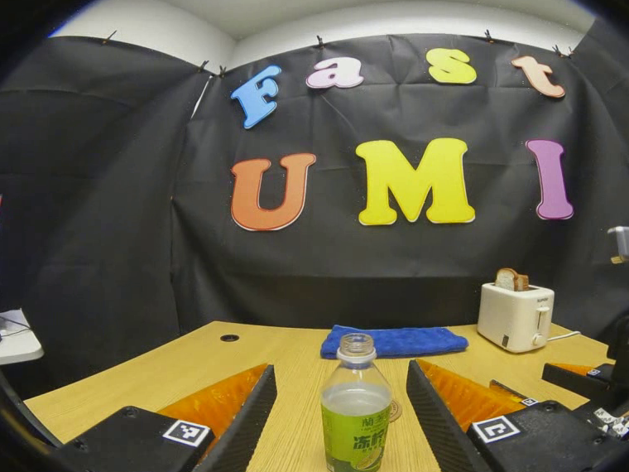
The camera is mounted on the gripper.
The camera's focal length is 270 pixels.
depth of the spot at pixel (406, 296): 68.9 centimeters
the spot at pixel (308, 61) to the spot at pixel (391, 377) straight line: 131.3 centimeters
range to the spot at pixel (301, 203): 80.1 centimeters
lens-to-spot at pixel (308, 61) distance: 94.4 centimeters
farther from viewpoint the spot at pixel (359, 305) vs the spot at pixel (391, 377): The spot at pixel (359, 305)
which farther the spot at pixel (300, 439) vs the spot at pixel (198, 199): The spot at pixel (198, 199)
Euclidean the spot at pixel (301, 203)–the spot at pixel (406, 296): 43.9 centimeters
